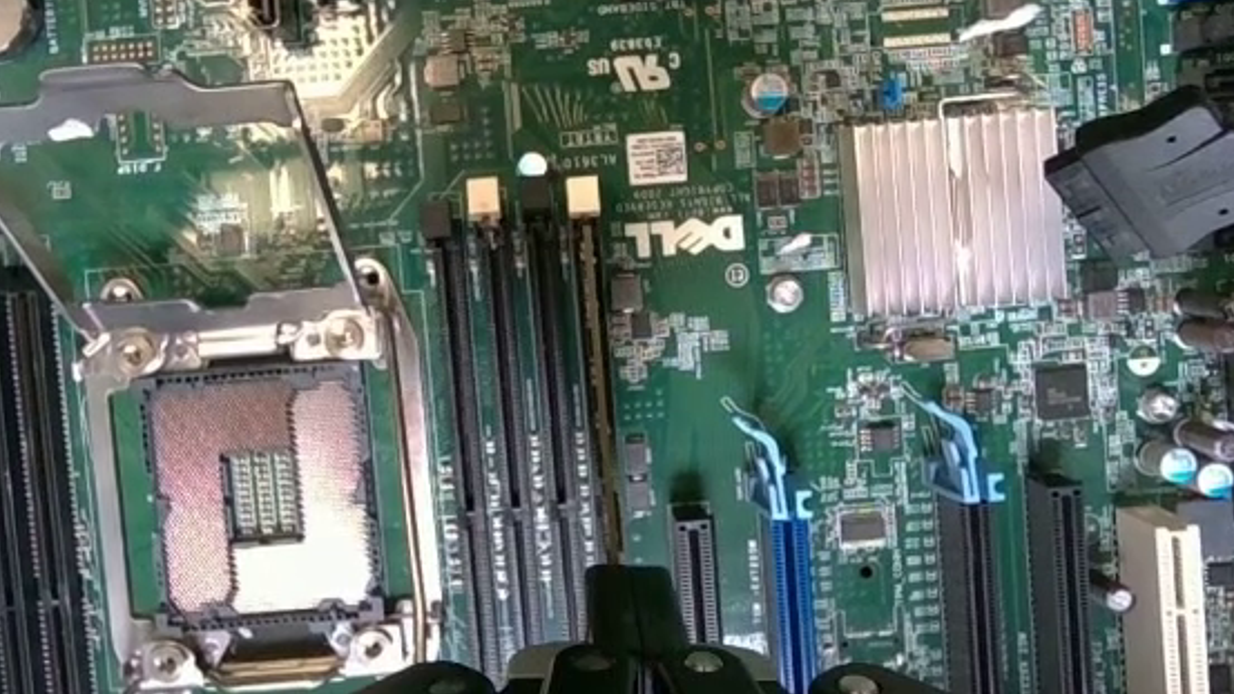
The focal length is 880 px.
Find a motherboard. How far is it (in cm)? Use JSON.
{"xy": [380, 239], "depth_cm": 20.0}
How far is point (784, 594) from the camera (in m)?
0.194
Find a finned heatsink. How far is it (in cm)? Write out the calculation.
Position in the image: (951, 206)
Edges: (946, 119), (960, 306)
Span in pixels = √((960 - 946)² + (306 - 119)²) = 188 px
Actual span ≈ 4.1 cm
Distance from the camera = focal length × actual span / span in pixels = 880 × 4.1 / 188 = 19.2 cm
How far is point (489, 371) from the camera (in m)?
0.199
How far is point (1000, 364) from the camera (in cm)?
20.0
